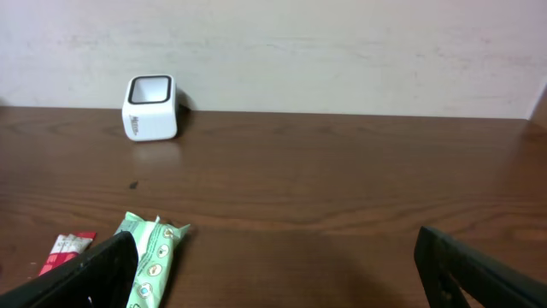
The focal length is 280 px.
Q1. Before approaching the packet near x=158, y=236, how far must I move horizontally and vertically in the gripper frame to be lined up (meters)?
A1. Left: 0.112 meters and down: 0.117 meters.

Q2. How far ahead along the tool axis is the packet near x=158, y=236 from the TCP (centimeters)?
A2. About 14.1 centimeters.

